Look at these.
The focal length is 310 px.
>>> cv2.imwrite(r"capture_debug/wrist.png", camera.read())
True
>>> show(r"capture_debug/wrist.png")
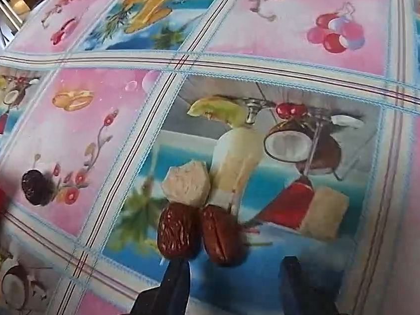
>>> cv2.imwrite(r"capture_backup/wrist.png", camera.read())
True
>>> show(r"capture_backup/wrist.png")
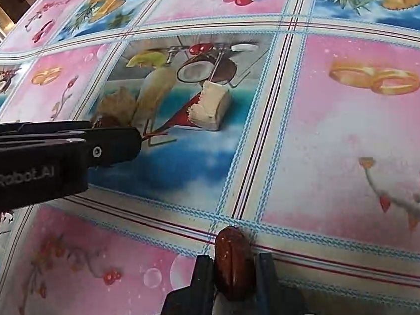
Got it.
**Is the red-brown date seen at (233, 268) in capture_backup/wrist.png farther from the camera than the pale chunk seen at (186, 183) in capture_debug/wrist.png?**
no

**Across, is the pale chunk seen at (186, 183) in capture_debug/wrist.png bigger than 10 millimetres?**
yes

